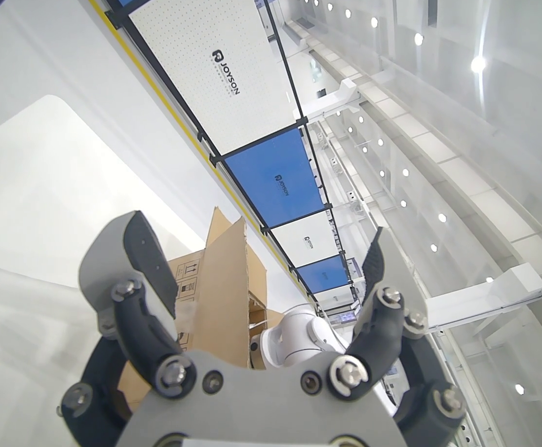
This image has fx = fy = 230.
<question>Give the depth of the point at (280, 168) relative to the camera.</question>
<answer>approximately 291.0 centimetres</answer>
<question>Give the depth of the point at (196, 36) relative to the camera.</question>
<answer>approximately 182.0 centimetres</answer>
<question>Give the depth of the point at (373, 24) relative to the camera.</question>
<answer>approximately 637.1 centimetres</answer>
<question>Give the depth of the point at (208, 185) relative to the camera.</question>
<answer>approximately 242.8 centimetres</answer>
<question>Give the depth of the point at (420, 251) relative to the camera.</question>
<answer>approximately 760.3 centimetres</answer>
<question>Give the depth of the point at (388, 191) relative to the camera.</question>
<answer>approximately 819.8 centimetres</answer>
